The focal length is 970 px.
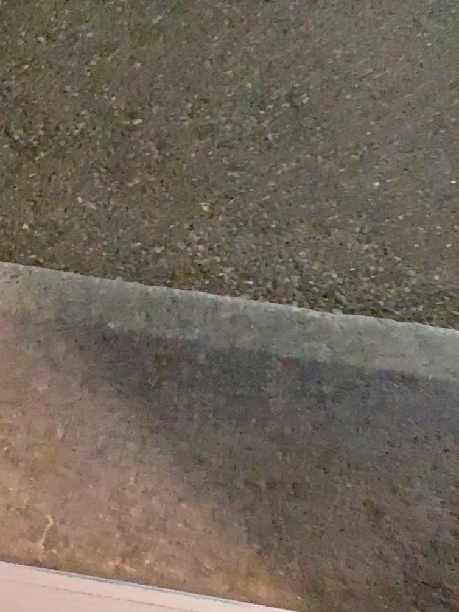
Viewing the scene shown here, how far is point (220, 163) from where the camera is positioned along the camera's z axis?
1828 mm

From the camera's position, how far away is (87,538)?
1.26 metres

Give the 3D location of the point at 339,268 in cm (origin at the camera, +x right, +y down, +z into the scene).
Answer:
(19, -7, 171)

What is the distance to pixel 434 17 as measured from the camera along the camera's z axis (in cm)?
212

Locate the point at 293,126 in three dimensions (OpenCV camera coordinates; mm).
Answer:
(125, -350, 1896)

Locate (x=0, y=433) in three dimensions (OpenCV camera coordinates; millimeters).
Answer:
(-314, 175, 1348)

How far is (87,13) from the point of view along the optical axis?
2.05m

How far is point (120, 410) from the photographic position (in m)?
1.38

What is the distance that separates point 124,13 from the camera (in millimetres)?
2057

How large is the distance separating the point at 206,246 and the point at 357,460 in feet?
1.75

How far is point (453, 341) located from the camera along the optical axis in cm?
148

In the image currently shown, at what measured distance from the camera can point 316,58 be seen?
2.01 metres

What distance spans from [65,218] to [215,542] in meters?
0.71

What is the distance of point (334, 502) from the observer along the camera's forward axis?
1312 millimetres
